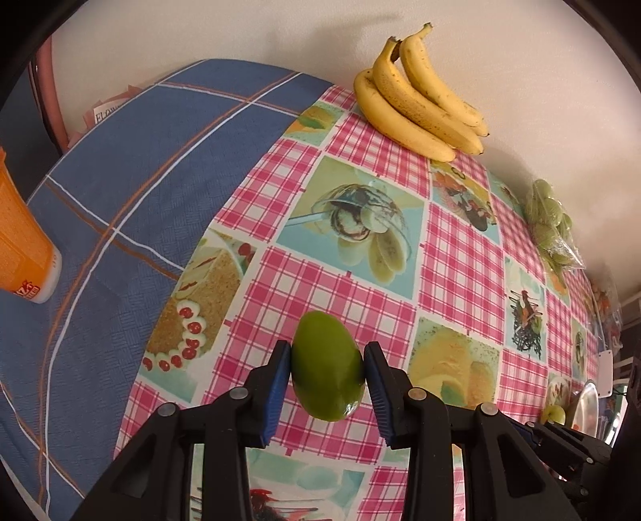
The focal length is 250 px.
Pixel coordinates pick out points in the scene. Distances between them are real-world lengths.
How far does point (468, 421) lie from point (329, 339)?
0.072m

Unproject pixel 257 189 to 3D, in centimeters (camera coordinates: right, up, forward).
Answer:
(-5.8, 7.9, 19.3)

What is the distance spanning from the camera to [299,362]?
0.367 feet

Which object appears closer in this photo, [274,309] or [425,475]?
[425,475]

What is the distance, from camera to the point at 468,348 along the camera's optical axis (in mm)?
191

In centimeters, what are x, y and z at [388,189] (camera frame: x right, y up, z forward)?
(6.4, 9.4, 23.2)

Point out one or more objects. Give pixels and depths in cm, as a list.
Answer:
- blue cloth (140, 180): 16.7 cm
- pink checked tablecloth (361, 281): 18.6 cm
- green mango (327, 367): 10.7 cm

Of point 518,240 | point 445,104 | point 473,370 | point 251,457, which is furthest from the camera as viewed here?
point 518,240

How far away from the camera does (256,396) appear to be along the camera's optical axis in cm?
8.0

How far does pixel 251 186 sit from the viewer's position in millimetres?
193

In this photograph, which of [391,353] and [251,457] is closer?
[251,457]

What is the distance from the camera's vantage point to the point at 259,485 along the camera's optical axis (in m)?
0.114

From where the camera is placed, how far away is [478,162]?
0.346m

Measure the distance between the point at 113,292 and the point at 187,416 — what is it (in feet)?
0.425

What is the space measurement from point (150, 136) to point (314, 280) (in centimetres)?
25.0

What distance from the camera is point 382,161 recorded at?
250 mm

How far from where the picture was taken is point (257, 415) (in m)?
0.072

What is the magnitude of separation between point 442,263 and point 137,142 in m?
0.354
